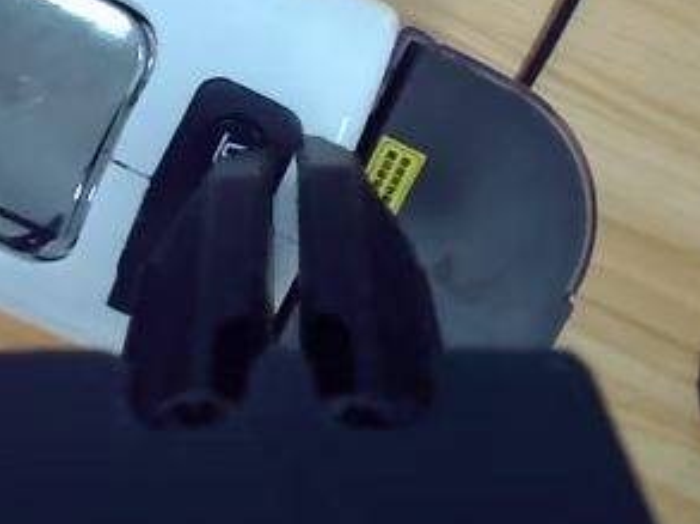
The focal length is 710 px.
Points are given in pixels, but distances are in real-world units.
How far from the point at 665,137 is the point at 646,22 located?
0.182 feet

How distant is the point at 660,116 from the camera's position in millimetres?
351

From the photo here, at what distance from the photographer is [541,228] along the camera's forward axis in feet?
0.606

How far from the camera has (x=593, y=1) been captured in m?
0.336

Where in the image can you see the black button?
[230,144]

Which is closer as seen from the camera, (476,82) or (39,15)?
(39,15)

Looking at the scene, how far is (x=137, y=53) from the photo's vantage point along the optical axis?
0.394 feet

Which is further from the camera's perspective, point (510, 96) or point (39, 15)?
point (510, 96)

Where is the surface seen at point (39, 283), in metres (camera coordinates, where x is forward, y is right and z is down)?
(0.130, -0.058, 0.004)

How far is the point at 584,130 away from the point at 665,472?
0.183m

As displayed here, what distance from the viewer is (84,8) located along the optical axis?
11.9 centimetres

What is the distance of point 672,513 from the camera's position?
15.70 inches

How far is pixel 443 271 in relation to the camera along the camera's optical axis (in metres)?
0.185

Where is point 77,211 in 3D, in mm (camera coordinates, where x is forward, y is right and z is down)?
(125, -49, -9)

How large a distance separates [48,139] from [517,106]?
11.1cm

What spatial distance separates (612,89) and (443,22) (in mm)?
87

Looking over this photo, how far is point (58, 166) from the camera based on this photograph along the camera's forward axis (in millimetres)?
123

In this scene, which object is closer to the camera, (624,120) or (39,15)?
(39,15)
